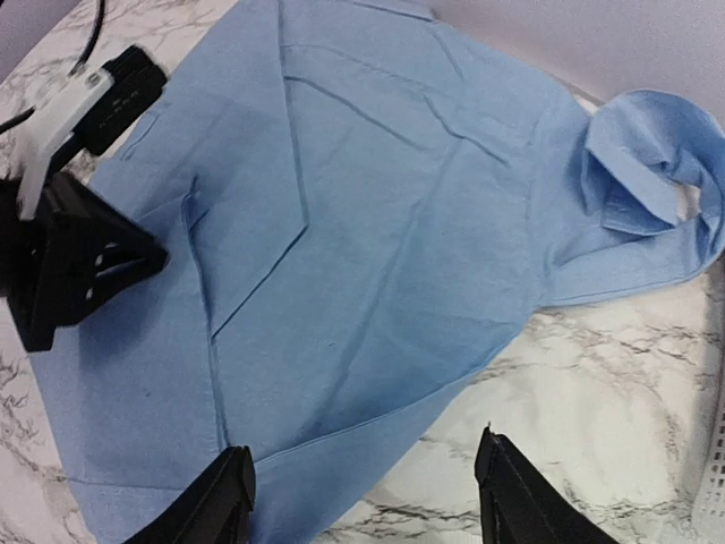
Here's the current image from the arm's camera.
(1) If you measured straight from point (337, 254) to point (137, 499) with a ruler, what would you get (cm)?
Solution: 22.4 cm
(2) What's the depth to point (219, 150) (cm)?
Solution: 29.2 cm
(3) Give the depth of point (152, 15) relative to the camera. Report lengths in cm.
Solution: 38.2 cm
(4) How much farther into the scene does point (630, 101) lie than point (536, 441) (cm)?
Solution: 3.8 cm
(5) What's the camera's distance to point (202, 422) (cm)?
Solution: 22.8 cm
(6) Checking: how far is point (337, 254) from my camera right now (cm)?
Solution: 26.3 cm
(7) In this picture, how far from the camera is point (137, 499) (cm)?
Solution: 20.9 cm
